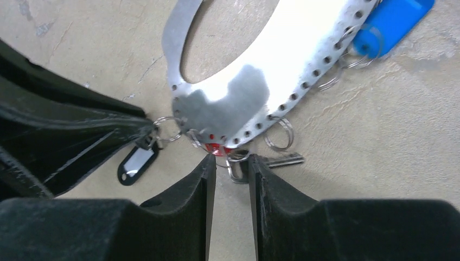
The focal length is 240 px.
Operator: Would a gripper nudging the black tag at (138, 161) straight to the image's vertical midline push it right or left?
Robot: right
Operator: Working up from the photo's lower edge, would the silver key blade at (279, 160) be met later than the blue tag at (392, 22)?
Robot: no
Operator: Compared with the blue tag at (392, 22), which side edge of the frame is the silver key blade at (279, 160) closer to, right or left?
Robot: left
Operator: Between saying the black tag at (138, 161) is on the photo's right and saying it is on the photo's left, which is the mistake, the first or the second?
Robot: the first
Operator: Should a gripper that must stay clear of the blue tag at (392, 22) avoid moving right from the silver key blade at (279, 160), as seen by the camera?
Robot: yes
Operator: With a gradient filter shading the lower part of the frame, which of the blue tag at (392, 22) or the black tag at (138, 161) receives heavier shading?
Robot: the black tag
